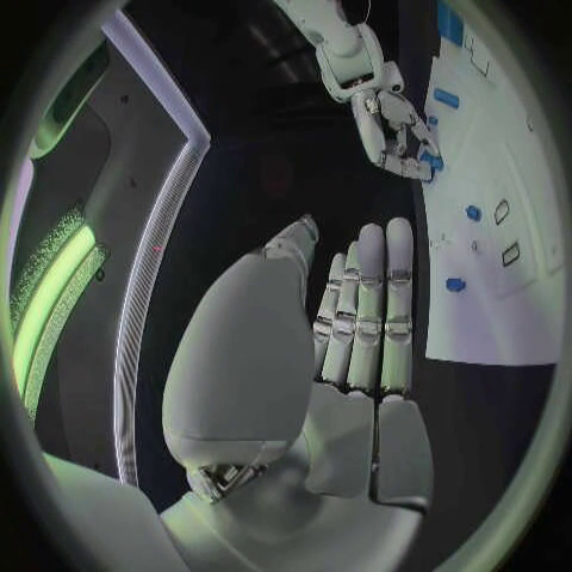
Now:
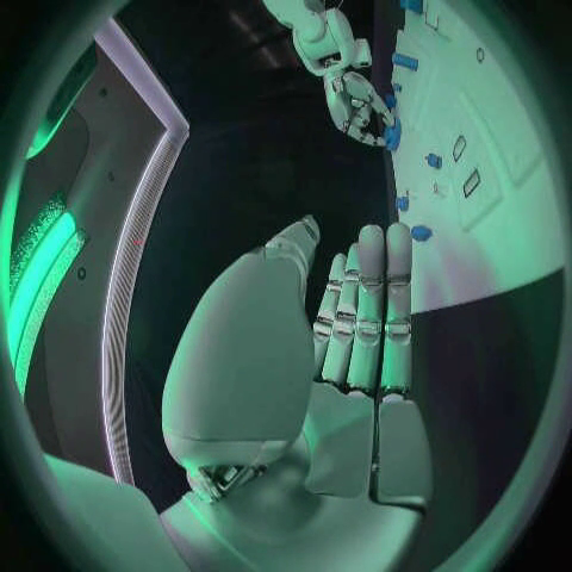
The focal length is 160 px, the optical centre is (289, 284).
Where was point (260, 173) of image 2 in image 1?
[283, 191]
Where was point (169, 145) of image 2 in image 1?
[190, 156]
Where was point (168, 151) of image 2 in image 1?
[189, 162]
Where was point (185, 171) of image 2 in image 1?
[206, 183]
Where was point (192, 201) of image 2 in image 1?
[213, 215]
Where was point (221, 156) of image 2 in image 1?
[242, 171]
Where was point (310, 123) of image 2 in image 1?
[333, 142]
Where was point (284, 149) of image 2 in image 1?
[307, 168]
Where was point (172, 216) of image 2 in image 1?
[192, 227]
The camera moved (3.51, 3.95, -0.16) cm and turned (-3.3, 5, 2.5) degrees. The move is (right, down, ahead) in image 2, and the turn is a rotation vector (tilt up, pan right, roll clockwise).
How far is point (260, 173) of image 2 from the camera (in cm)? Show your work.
In image 1: (283, 191)
Lens distortion: too large to triangulate
Depth ≈ 79.6 cm
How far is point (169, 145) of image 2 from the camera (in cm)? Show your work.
In image 1: (190, 156)
Lens distortion: too large to triangulate
Depth ≈ 112.9 cm
